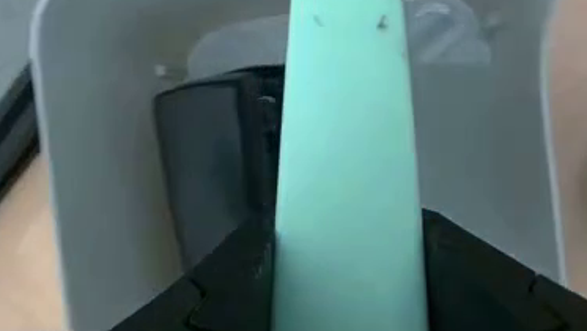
Which is nearest the camera out of the pale green stapler at 345,150 and the pale grey bin at 99,134?
(A) the pale green stapler (B) the pale grey bin

(A) the pale green stapler

Taking point 406,284 as the reference, how far behind it is point 465,183 in depth?
(A) 22 mm (B) 48 mm (C) 104 mm (D) 10 mm

(C) 104 mm

Is point 365,270 more distant from the camera than 200 mm?
(A) Yes (B) No

(B) No

From the camera, how far is point 479,204?
(A) 135 mm (B) 190 mm (C) 96 mm (D) 68 mm

(B) 190 mm

I want to know how far point 543,5 is from the camera.
(A) 56 mm (B) 120 mm

(B) 120 mm

